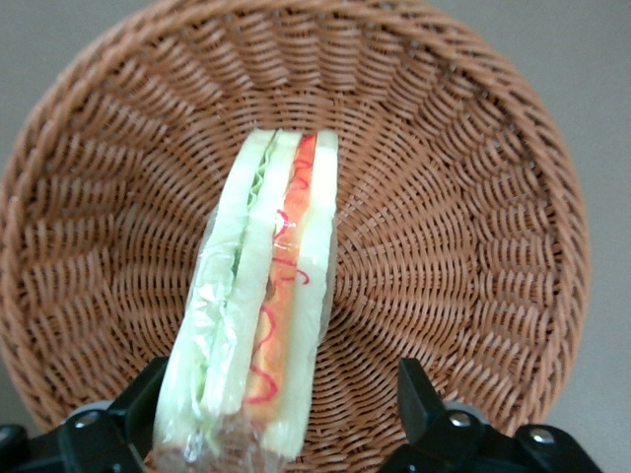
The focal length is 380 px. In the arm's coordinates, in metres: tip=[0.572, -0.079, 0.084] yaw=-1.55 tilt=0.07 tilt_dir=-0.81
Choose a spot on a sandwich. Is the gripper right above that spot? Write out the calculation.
Sandwich: at (267, 297)
Spot straight below the gripper: (289, 364)
Offset right in the image ≈ -0.007 m
Offset up in the image ≈ 0.036 m
Image right, in the arm's axes = (cos(yaw), sin(yaw)) = (cos(-1.55), sin(-1.55)) = (0.021, -1.000)
Image up, in the arm's axes = (-sin(yaw), cos(yaw)) = (1.000, 0.021)
Move = offset right * image right + offset up * image up = -0.007 * (0.021, -1.000) + 0.036 * (1.000, 0.021) = (0.036, 0.008) m
New position = tip + move = (0.572, -0.079) + (0.036, 0.008) = (0.608, -0.071) m
Length of the move = sqrt(0.036^2 + 0.008^2) = 0.037 m
Lined up (within 0.02 m)? 0.037 >= 0.02, so no
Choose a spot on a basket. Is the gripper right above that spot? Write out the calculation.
Basket: at (454, 197)
Spot straight below the gripper: (289, 364)
Offset right in the image ≈ 0.100 m
Offset up in the image ≈ 0.070 m
Image right, in the arm's axes = (cos(yaw), sin(yaw)) = (cos(-1.55), sin(-1.55)) = (0.021, -1.000)
Image up, in the arm's axes = (-sin(yaw), cos(yaw)) = (1.000, 0.021)
Move = offset right * image right + offset up * image up = 0.100 * (0.021, -1.000) + 0.070 * (1.000, 0.021) = (0.072, -0.099) m
New position = tip + move = (0.572, -0.079) + (0.072, -0.099) = (0.644, -0.178) m
Length of the move = sqrt(0.072^2 + (-0.099)^2) = 0.122 m
Lined up (within 0.02 m)? 0.122 >= 0.02, so no
